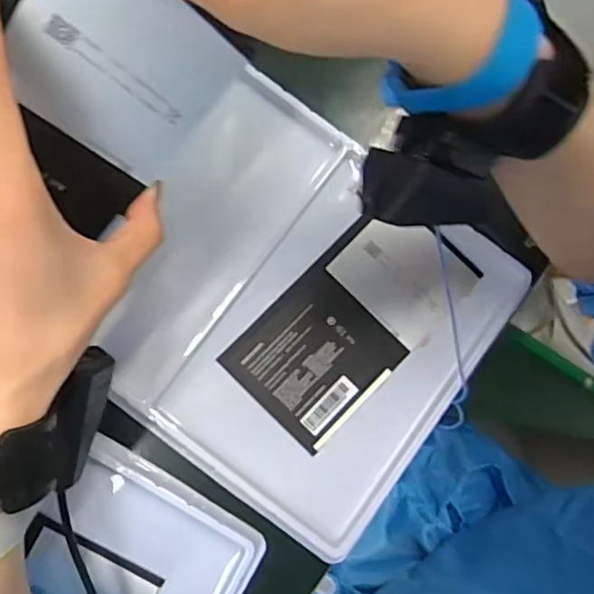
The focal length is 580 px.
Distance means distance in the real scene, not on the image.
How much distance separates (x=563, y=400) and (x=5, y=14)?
72.7cm

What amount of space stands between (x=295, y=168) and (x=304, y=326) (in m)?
0.11

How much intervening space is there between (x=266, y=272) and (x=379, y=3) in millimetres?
229

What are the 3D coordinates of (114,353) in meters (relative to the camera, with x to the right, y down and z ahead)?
(-0.123, 0.038, 0.376)

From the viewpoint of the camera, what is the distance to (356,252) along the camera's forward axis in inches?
16.20

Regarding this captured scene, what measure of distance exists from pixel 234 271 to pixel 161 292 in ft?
0.17

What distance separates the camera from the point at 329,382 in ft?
1.29

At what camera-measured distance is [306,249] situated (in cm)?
40.7

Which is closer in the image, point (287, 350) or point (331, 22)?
point (331, 22)

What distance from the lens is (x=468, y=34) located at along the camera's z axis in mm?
205

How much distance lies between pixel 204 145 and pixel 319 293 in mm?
131

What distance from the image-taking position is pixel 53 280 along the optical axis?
219 mm

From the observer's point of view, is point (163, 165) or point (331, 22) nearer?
point (331, 22)

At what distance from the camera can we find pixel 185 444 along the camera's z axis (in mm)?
371

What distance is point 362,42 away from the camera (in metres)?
0.21

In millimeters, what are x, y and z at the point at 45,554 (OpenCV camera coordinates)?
(-164, 168, 358)

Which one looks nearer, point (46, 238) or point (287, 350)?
point (46, 238)

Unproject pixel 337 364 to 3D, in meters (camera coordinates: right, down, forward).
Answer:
(0.026, 0.047, 0.396)

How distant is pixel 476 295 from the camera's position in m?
0.42

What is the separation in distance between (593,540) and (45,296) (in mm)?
301

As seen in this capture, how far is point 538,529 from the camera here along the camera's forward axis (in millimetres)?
355
